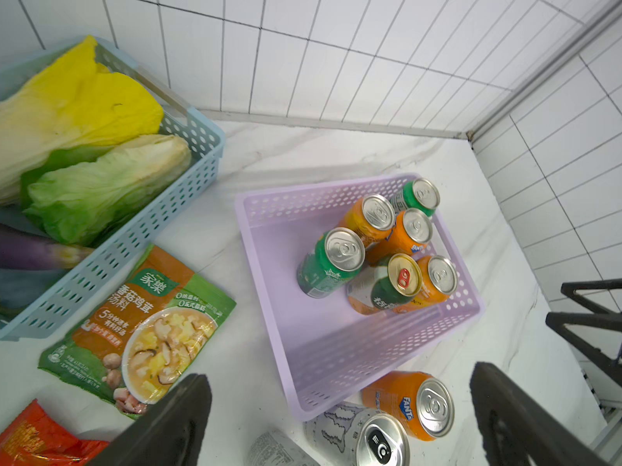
Q: Would the gripper have to move left or right to meet the soup packet @ (x=124, y=355)? Format: JSON
A: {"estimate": "left"}
Q: The blue basket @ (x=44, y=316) is how far from the camera in mm? Format: JSON
A: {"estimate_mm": 242}
Q: Tell me the along-axis distance from the gripper's tips to the orange can @ (x=409, y=395). I need it in mm. Format: JSON
A: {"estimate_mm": 122}
Q: The orange can @ (x=409, y=395): lateral and vertical shift needed to align the TCP in mm? Format: JSON Use signs: + is right and up.
A: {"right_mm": 93, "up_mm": -194}
Q: Exercise: find the lateral displacement from the fingertips to the blue basket. I need it in mm. Format: JSON Count right as positive.
A: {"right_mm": -261}
